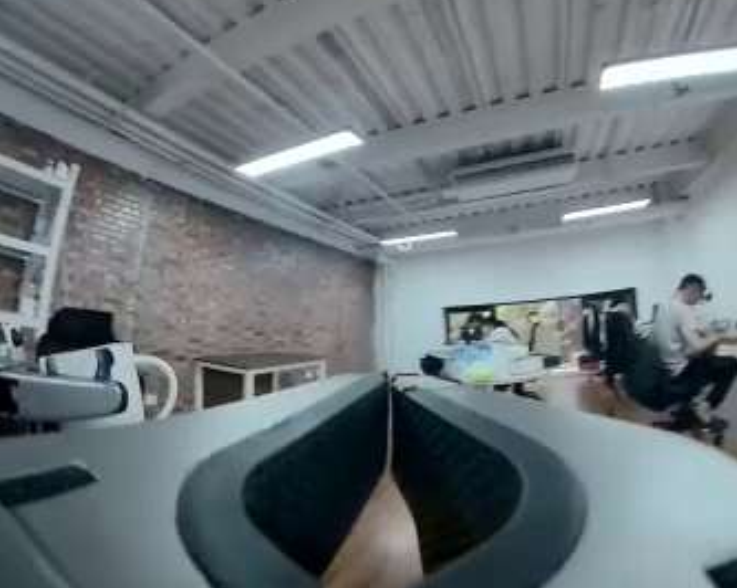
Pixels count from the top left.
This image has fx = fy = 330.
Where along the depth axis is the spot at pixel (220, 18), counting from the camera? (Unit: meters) ~1.60 m
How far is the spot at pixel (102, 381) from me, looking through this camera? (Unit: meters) ~0.20 m
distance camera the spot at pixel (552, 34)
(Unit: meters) ~1.64 m
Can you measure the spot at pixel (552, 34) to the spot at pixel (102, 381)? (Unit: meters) ~2.70 m
